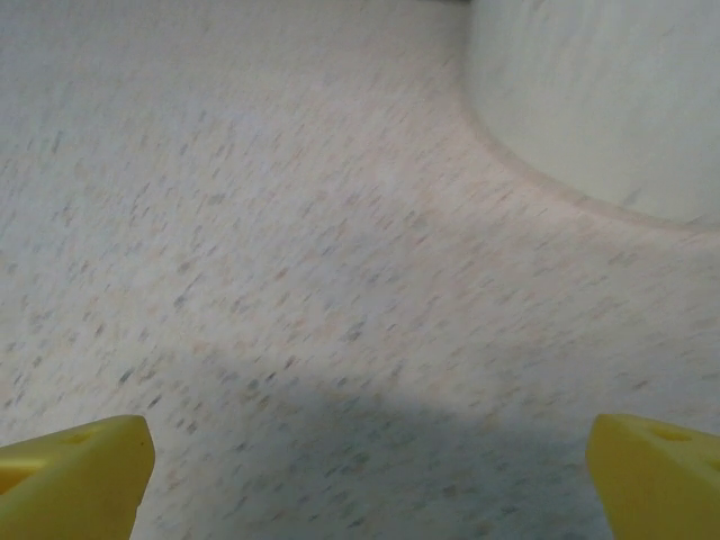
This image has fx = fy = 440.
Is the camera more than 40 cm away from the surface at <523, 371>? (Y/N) N
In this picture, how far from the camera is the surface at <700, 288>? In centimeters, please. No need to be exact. around 20 cm
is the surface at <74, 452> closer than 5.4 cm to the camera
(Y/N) N
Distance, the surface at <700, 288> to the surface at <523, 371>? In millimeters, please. around 100 mm
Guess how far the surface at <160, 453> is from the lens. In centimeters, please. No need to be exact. around 15 cm
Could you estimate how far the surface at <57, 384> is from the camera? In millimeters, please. around 159 mm
